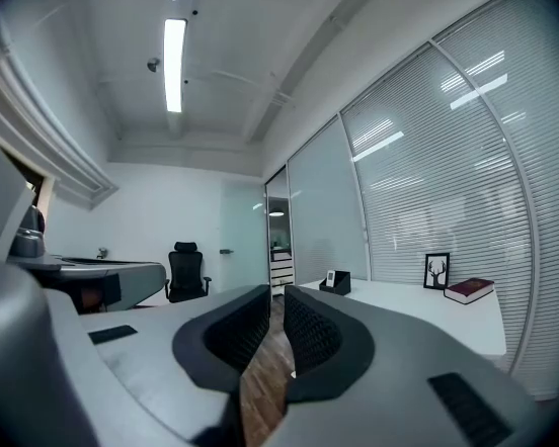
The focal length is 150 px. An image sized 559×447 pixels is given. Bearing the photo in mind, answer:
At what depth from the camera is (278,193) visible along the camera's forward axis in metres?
3.233

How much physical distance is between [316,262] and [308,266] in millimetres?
173

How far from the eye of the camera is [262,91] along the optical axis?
197.1 cm

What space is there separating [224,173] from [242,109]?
4.345ft

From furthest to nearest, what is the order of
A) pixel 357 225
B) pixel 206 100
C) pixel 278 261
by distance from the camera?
pixel 278 261, pixel 206 100, pixel 357 225

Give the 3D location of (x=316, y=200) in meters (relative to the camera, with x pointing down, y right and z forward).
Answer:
(-0.268, 0.438, 1.771)

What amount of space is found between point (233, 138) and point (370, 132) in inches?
118.41

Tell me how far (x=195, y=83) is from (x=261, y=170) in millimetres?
2146

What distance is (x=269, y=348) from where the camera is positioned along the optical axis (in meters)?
1.491

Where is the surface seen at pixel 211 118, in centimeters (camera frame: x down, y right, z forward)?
(-211.6, -139.3, 255.3)

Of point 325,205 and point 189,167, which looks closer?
point 325,205

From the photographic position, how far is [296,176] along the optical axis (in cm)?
214.4

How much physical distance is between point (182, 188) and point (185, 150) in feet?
2.882

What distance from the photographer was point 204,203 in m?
2.667

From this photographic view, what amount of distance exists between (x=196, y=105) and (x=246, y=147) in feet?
4.615

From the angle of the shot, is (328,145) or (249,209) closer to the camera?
(328,145)

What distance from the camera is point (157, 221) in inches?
90.47

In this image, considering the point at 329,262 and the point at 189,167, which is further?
the point at 189,167

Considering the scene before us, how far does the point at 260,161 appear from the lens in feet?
11.081

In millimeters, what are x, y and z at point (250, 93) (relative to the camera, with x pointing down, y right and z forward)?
(-2241, -497, 2105)

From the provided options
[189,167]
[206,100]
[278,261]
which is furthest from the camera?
[278,261]

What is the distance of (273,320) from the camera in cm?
219.9

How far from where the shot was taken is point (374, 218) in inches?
44.98
